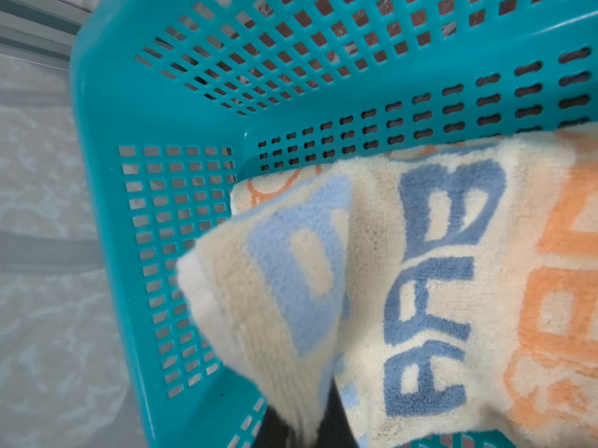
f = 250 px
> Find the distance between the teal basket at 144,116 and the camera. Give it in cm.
16.6 cm
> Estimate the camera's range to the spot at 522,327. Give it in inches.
3.8 in
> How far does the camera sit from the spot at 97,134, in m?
0.157 m
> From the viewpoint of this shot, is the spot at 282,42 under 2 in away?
nope
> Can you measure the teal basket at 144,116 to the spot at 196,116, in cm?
3.2 cm
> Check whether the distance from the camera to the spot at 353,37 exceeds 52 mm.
yep
